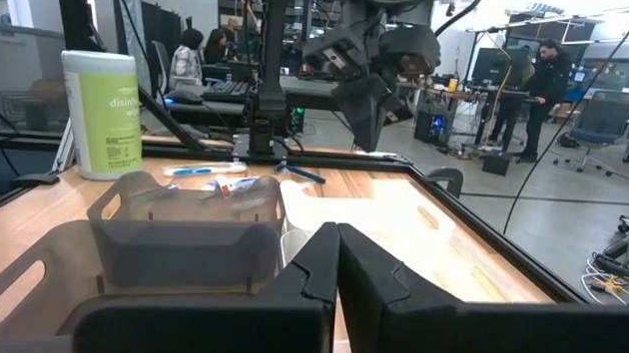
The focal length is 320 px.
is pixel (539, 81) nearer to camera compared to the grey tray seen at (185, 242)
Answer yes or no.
no

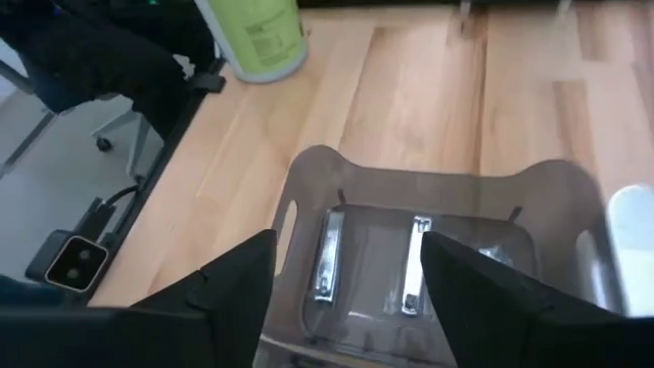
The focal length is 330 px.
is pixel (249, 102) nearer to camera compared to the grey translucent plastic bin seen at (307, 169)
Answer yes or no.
no

